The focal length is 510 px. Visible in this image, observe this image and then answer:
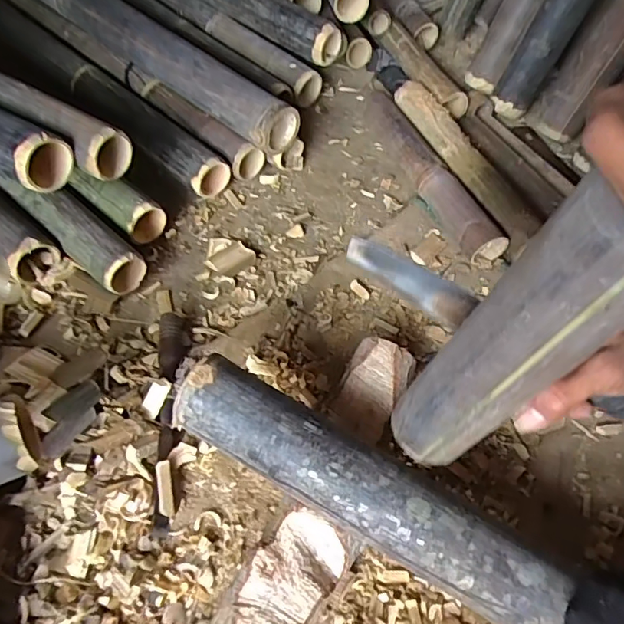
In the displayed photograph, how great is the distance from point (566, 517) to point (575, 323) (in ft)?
1.197

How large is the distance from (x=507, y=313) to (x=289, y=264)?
1.494 ft

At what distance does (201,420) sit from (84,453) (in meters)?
0.160

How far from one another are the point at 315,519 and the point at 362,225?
17.35 inches

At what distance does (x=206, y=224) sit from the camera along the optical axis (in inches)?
28.80

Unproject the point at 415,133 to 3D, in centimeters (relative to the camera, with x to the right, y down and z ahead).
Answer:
(16.2, -27.8, 80.0)

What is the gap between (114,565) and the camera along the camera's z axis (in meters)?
0.454

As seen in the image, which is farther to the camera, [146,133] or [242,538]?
[146,133]

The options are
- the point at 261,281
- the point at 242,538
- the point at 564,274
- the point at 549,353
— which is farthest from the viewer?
the point at 261,281

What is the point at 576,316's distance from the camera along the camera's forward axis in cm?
24.1

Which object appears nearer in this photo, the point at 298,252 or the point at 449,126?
the point at 298,252

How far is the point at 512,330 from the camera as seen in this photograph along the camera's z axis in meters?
0.270

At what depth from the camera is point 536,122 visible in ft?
2.972

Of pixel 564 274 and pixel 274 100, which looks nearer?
pixel 564 274

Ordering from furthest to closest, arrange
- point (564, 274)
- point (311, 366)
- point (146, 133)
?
point (146, 133), point (311, 366), point (564, 274)

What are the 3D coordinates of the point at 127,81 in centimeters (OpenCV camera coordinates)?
(-30.4, -38.0, 84.6)

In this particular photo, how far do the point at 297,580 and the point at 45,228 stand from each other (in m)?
0.514

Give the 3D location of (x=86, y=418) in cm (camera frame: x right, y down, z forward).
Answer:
(-23.4, 11.0, 53.1)

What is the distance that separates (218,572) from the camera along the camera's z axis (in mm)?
467

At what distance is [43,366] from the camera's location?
1.850 feet

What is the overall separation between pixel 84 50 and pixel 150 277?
0.491 m

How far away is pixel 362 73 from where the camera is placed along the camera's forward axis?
38.98 inches

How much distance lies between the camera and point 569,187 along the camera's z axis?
0.802 meters
